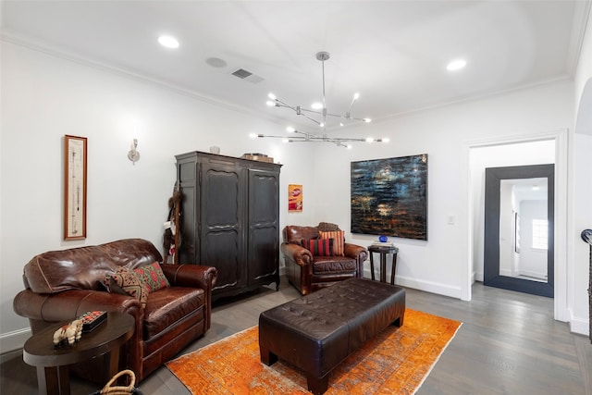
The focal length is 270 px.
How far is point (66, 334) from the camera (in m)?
1.57
